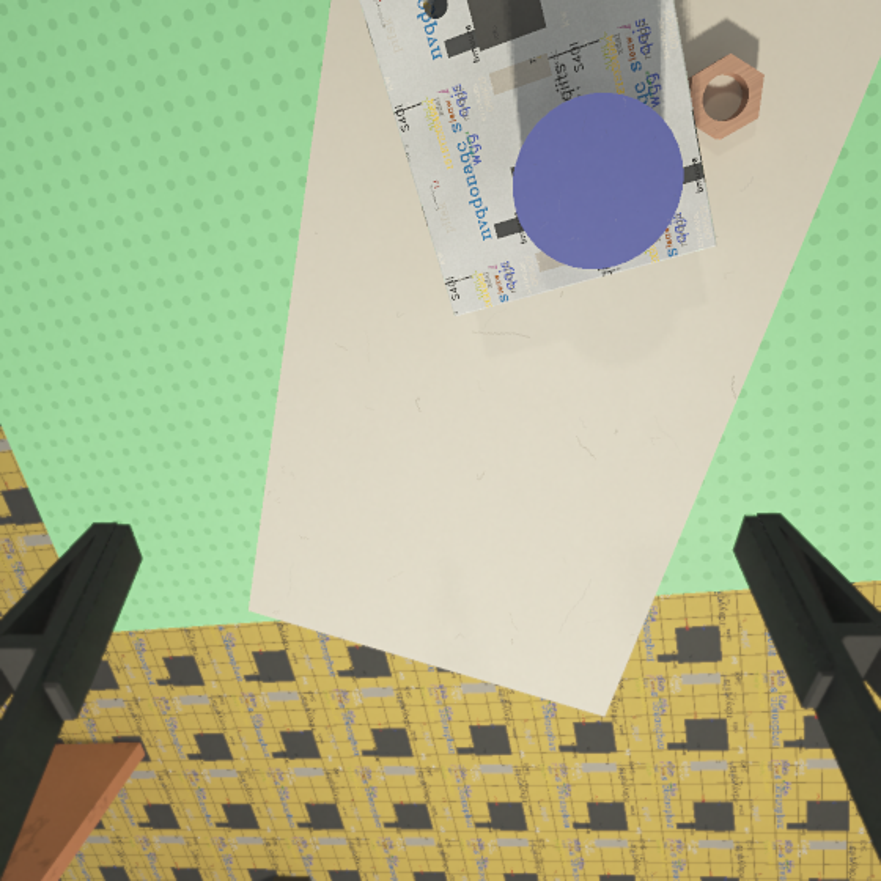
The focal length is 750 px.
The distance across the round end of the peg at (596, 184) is 2 inches.
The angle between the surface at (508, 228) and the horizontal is 0°.
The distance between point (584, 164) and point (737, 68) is 5 inches.
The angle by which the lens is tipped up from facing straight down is 25°.
